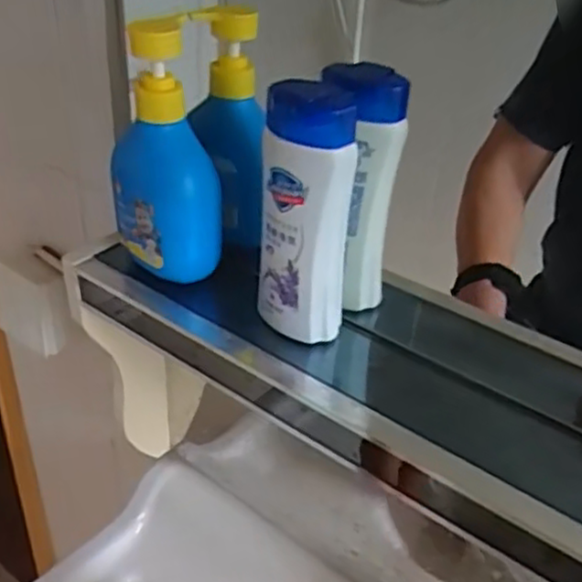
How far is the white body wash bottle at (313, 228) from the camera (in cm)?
42.4
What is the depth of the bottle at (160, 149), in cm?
46.6
